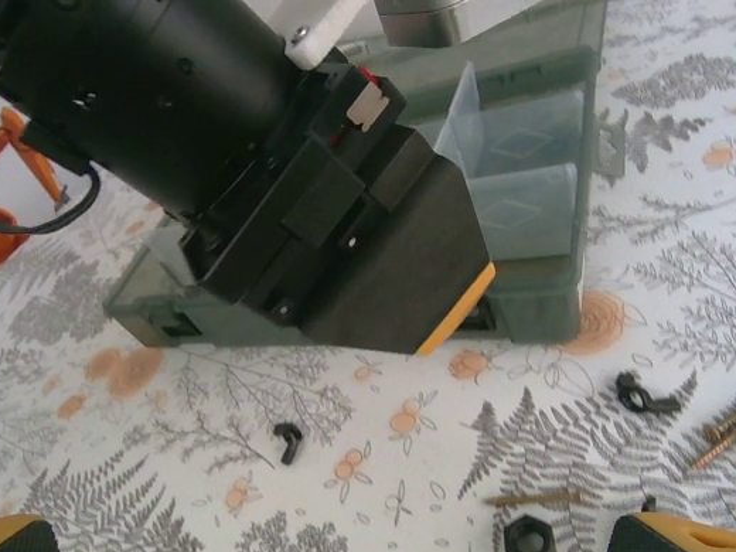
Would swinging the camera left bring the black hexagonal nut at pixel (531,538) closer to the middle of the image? No.
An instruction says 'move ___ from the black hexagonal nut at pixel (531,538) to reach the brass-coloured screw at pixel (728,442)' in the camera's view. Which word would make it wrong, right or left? Left.
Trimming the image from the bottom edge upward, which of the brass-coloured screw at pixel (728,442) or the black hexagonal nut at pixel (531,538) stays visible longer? The brass-coloured screw.
